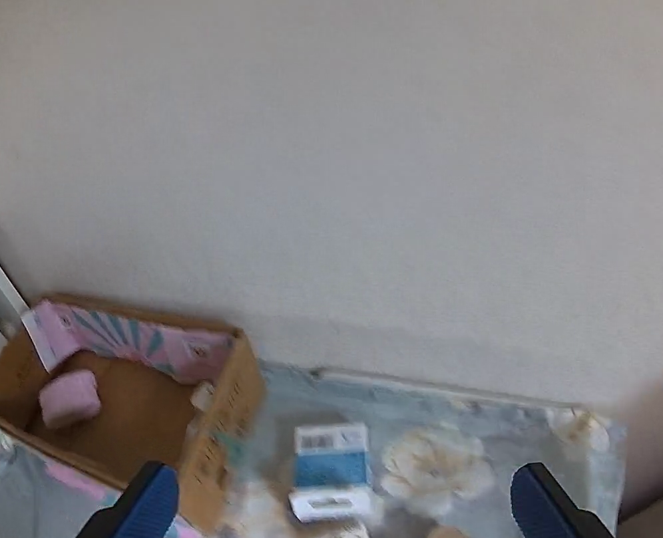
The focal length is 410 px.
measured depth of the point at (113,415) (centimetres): 40
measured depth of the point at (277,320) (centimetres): 36
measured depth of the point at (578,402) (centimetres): 32
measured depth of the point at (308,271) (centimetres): 31
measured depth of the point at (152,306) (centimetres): 40
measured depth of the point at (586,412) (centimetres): 31
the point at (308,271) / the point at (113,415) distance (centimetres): 29
